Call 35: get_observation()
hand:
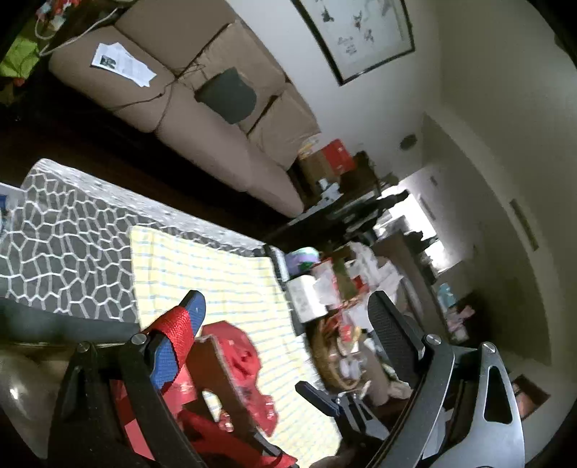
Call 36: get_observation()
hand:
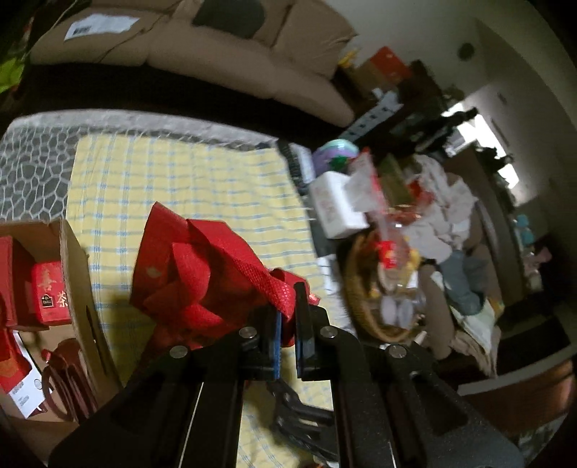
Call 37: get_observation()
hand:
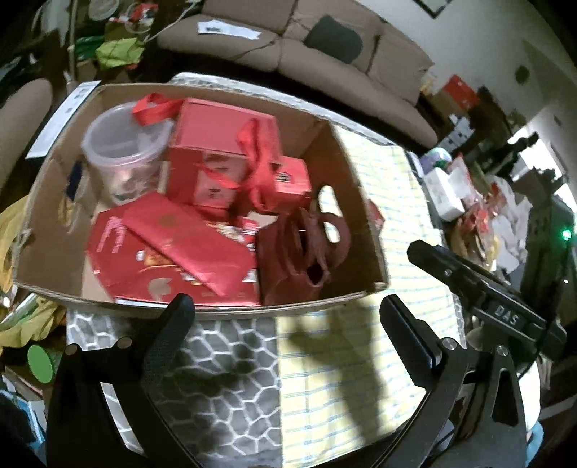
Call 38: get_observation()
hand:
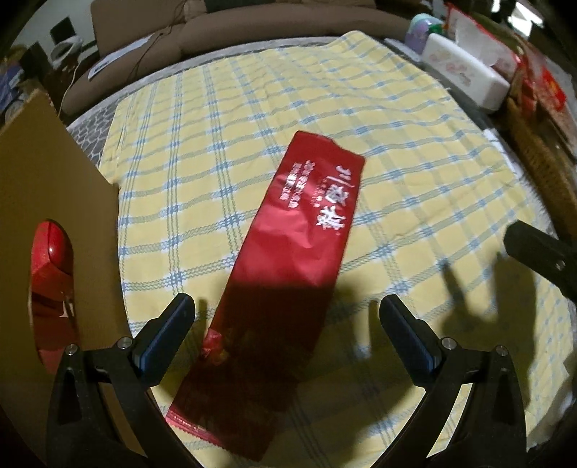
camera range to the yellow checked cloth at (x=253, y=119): 208 mm
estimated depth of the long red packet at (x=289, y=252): 138 mm
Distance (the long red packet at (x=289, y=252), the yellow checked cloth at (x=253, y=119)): 151 mm
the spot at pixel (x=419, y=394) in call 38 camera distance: 101 mm
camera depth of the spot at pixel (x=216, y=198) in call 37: 275 mm
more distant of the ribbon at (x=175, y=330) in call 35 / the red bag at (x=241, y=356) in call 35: the red bag
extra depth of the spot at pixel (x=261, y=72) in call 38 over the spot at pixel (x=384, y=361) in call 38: 140 mm
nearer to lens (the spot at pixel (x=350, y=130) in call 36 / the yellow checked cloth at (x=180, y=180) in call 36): the yellow checked cloth at (x=180, y=180) in call 36
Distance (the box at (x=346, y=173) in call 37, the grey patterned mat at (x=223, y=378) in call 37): 300 mm
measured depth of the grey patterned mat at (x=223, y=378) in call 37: 221 mm
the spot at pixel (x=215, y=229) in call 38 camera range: 154 mm
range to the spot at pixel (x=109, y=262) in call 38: 125 mm
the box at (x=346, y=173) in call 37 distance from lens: 269 mm
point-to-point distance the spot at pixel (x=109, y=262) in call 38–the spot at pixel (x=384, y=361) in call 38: 203 mm
